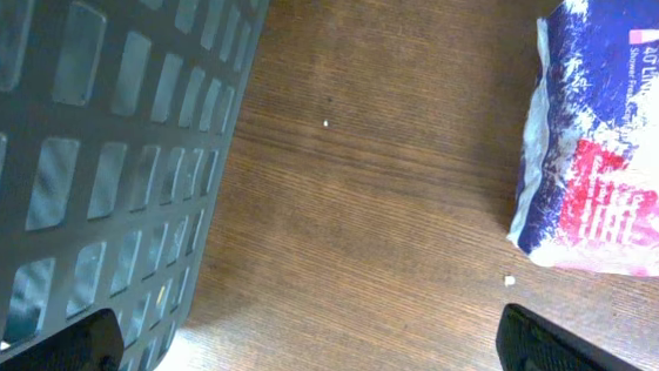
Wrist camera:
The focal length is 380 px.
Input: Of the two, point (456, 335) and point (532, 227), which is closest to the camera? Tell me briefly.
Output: Point (532, 227), it seems.
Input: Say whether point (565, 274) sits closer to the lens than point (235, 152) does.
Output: yes
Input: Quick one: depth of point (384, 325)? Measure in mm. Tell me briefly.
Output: The camera is 256 millimeters from point (384, 325).
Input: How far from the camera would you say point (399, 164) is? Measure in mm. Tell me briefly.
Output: About 253 millimeters from the camera.
